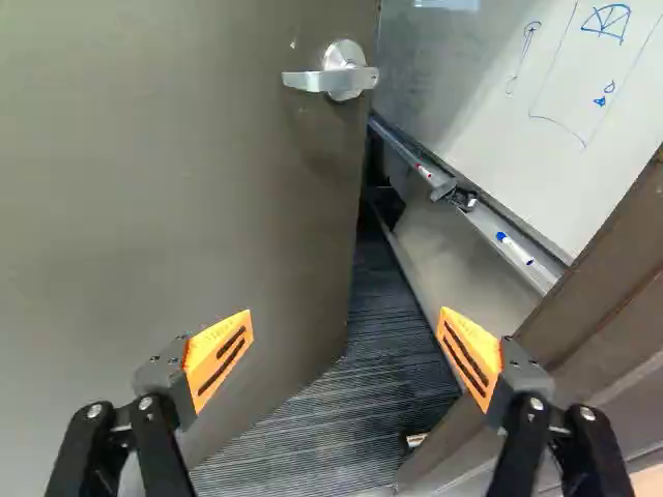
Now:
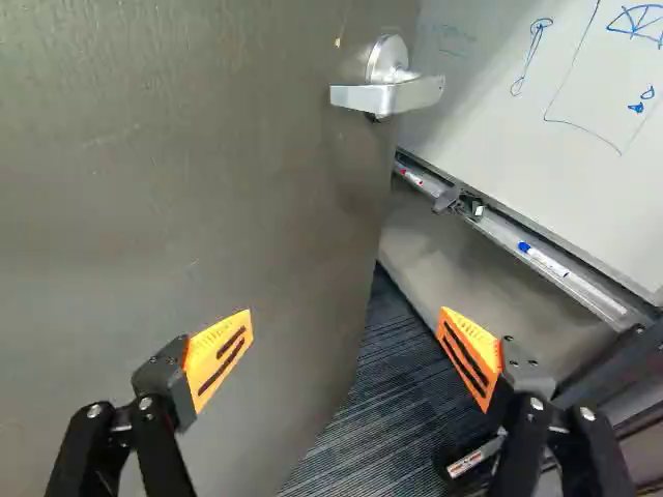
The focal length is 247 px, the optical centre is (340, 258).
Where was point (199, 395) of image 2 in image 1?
on the gripper
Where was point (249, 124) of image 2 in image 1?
[224, 94]
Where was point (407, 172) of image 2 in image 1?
[421, 166]
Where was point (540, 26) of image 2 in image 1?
[531, 29]
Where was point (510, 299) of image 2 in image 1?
[502, 297]
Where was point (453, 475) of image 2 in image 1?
[412, 444]
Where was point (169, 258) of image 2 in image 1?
[172, 166]
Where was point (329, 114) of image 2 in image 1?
[288, 96]
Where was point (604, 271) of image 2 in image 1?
[566, 262]
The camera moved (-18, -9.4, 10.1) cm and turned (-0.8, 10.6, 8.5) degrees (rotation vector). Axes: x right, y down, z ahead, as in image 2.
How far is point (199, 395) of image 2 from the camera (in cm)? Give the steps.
Match in image 1: it moves with the camera, so can't triangulate
Depth by eye ≈ 12.3 cm
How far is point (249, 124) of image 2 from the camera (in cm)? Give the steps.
Match in image 1: (224, 94)
Lens distortion: small
With the camera's turn undone = (224, 94) rotated by (0.8, -10.6, -8.5) degrees = (133, 93)
Parallax in x = 133 − 249 = -116 px
Pixels from centre = 133 − 340 = -207 px
Depth = (focal length × move right − pixels from centre × move ahead) ÷ parallax = (247 × (-18) − (-207) × 10.1) ÷ (-116) = (-4446 − (-2090.7)) ÷ (-116) = -2355.3 ÷ (-116) = 20.3 cm
